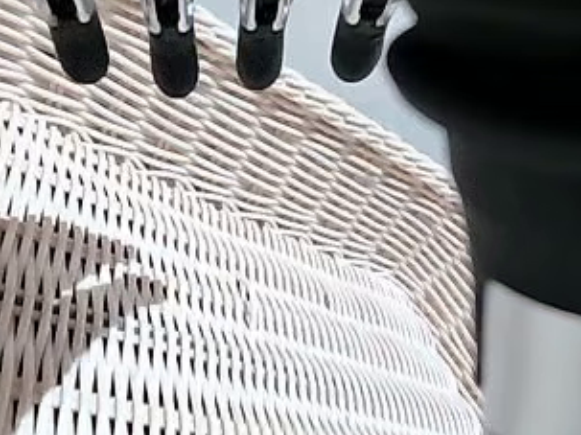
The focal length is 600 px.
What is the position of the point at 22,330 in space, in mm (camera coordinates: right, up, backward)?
(-70, -30, -147)

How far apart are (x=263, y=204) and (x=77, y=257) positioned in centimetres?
11.3

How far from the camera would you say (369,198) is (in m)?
0.31

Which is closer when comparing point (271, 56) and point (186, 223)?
point (271, 56)

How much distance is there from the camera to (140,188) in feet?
0.76

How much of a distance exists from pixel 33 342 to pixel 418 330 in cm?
21.2

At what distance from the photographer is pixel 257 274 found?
0.25 metres

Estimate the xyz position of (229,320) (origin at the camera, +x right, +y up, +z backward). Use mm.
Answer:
(-22, -37, -214)

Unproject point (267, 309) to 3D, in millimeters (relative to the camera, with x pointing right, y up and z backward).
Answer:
(-9, -36, -235)

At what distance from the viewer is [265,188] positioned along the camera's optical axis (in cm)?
27.5

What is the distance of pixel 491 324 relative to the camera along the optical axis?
71mm

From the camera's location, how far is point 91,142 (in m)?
0.23

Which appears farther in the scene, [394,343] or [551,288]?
[394,343]

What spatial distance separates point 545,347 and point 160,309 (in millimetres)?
144

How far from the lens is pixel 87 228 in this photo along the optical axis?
0.633 ft

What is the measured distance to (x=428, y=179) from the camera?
1.034 ft

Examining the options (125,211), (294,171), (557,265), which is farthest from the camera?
(294,171)

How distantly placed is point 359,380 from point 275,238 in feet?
0.24

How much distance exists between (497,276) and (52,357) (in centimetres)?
12.1

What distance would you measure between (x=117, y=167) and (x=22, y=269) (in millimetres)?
76

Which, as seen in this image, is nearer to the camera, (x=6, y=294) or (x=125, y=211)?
(x=6, y=294)

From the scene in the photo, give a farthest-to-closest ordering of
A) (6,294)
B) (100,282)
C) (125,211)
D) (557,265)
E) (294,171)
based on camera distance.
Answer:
(294,171)
(125,211)
(100,282)
(6,294)
(557,265)

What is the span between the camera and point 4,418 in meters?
0.13
